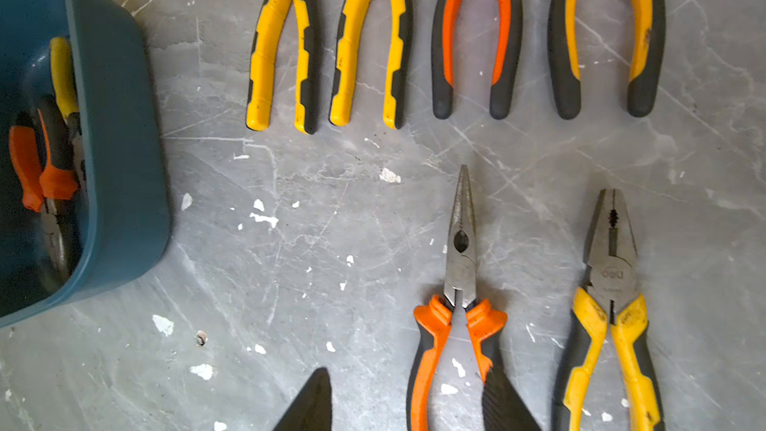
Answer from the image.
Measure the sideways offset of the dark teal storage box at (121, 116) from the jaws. left: 0.198 m
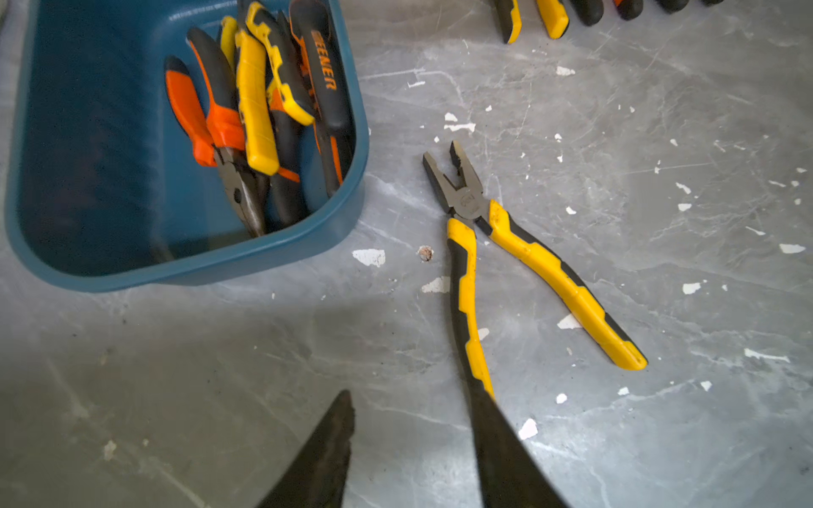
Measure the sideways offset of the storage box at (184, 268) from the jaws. left: 0.089 m
